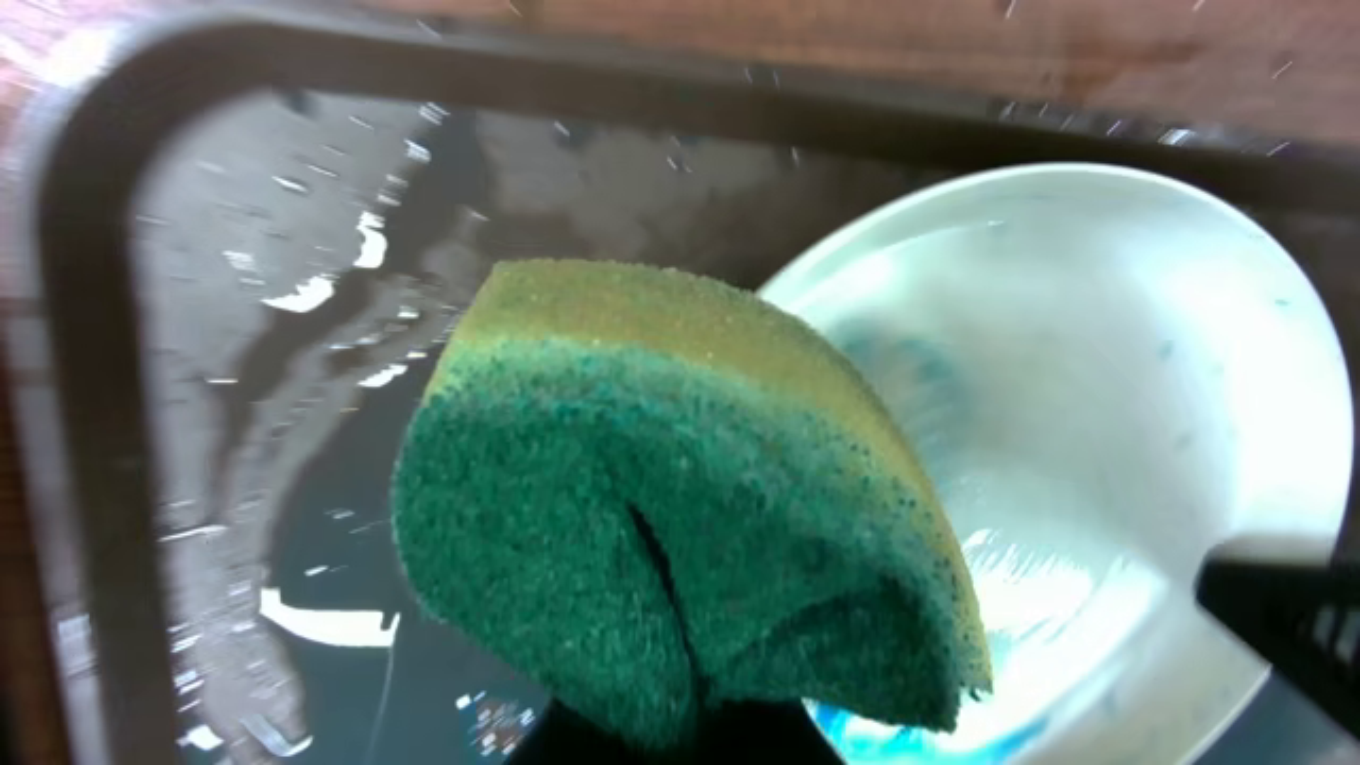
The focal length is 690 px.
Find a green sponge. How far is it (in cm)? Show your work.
Location: (672, 528)
Edges: (441, 361), (967, 690)
Span in pixels = sqrt((967 - 441)**2 + (690 - 361)**2) = 620 px
Actual span ~ 6.1 cm
Distance from the camera = focal length * actual span / span in pixels = 690 * 6.1 / 620 = 6.8 cm
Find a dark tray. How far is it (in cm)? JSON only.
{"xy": [908, 137], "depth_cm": 14.8}
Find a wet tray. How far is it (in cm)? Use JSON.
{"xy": [294, 171], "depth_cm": 13.7}
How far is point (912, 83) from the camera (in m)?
0.148
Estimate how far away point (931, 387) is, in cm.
16.7
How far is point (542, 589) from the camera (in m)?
0.066
